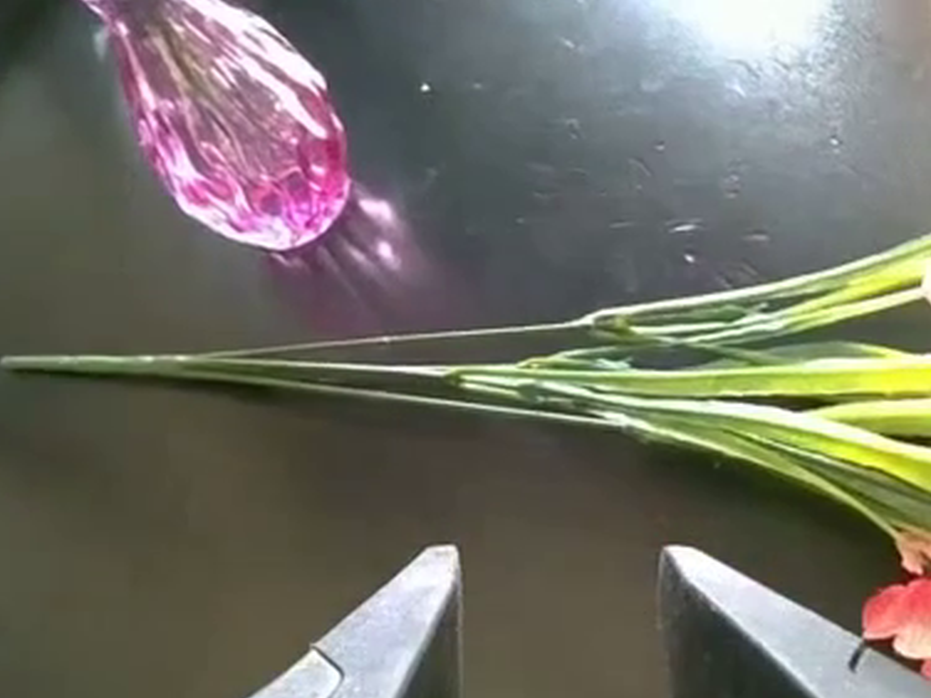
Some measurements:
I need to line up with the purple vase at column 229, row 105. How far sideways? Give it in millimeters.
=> 86 to the left
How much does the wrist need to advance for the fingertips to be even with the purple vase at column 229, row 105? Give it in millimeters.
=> 146
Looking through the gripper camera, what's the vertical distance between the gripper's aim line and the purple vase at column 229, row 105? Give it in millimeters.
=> 66 up
